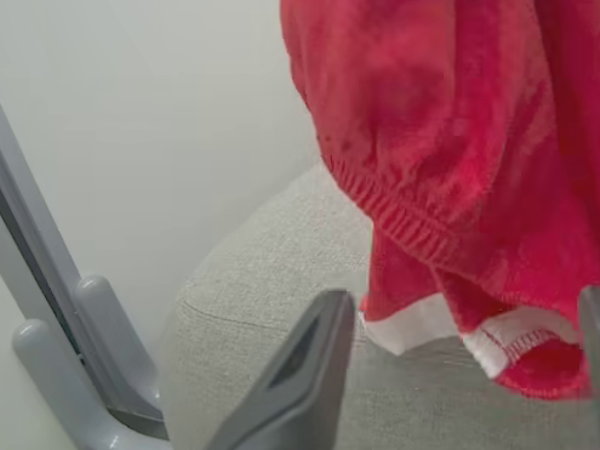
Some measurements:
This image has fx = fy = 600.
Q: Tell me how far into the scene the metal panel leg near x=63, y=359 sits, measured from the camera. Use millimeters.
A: The metal panel leg near x=63, y=359 sits about 698 mm away.
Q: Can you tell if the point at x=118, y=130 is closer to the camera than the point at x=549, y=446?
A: No
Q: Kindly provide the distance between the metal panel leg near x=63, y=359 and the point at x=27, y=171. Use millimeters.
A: About 194 mm apart.
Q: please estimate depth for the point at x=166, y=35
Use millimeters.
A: It's about 795 mm away.
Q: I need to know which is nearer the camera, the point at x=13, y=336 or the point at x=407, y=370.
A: That's the point at x=407, y=370.
